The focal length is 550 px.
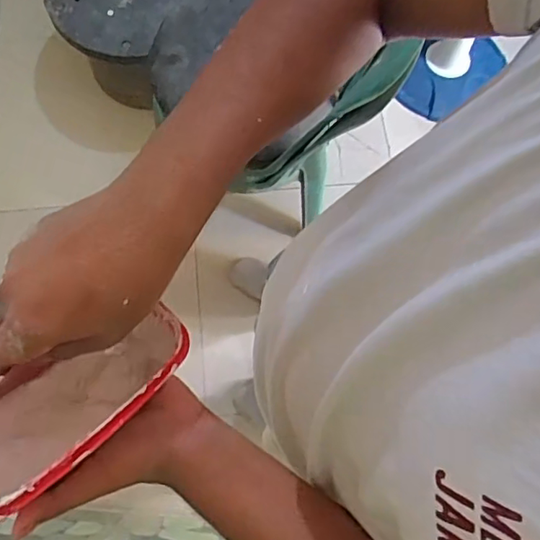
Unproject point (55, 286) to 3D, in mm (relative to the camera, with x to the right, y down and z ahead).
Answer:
(-108, 8, 271)

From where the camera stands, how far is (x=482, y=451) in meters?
0.240

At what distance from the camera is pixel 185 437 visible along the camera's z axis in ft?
1.309

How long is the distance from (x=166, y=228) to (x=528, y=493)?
191 mm

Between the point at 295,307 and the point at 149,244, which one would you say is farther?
the point at 295,307

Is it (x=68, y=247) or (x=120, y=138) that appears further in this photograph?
(x=120, y=138)

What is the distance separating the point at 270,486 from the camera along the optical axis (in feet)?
1.342

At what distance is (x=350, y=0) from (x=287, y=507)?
0.336 metres

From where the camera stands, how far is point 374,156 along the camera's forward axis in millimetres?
1715

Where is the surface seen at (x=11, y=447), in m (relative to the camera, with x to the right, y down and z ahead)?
(-0.171, 0.116, 0.365)

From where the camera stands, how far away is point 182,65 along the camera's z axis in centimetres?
104.6

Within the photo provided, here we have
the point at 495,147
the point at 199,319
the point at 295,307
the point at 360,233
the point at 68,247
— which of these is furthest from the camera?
the point at 199,319

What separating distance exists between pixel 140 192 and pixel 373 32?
18.6 cm

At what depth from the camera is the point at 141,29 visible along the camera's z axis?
4.266 feet

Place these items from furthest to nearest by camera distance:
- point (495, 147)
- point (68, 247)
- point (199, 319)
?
point (199, 319), point (68, 247), point (495, 147)

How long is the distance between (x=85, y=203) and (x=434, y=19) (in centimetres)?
23.4

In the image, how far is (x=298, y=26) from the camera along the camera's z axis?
31.0 centimetres

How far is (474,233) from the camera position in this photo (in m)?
0.259

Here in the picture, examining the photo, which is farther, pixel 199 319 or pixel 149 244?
pixel 199 319

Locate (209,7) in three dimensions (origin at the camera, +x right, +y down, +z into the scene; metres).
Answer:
(-0.123, -0.533, 1.055)

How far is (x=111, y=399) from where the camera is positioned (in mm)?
381

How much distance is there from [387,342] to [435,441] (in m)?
0.055

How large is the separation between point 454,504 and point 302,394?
0.527 feet
